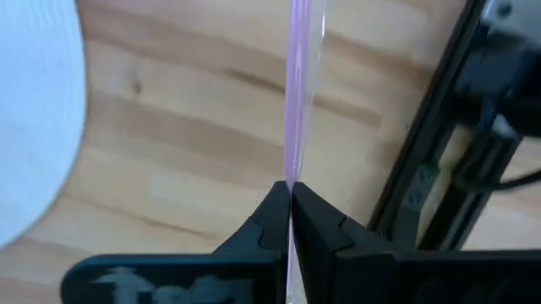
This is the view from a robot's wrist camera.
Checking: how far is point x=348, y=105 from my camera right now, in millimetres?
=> It's roughly 208 millimetres from the lens.
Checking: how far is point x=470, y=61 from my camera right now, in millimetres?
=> It's roughly 162 millimetres from the lens.
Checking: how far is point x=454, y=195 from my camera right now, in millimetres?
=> It's roughly 216 millimetres from the lens.
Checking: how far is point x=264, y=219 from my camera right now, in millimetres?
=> It's roughly 73 millimetres from the lens.
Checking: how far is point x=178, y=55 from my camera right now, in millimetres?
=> It's roughly 191 millimetres from the lens.
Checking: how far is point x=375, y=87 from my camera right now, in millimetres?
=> It's roughly 205 millimetres from the lens.
